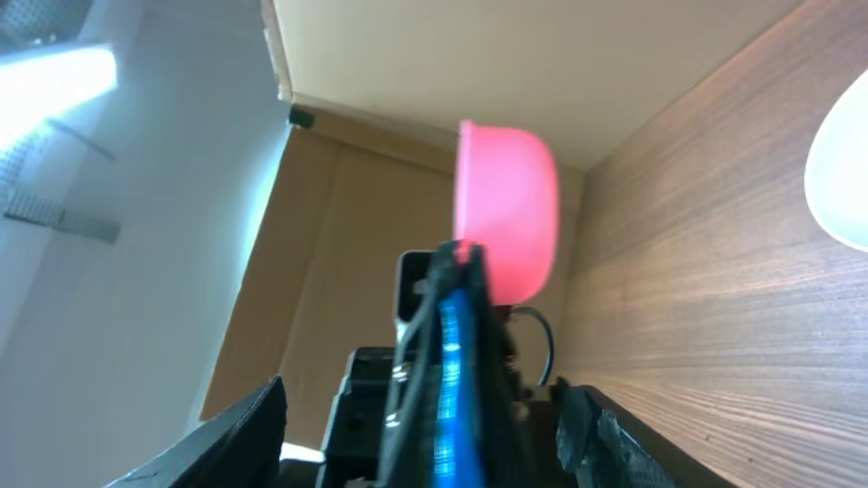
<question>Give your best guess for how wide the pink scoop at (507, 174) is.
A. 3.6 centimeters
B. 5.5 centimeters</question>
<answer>A. 3.6 centimeters</answer>
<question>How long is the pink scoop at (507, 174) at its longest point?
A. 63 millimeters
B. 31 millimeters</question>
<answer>A. 63 millimeters</answer>
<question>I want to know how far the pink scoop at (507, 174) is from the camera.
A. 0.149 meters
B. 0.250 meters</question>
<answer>A. 0.149 meters</answer>
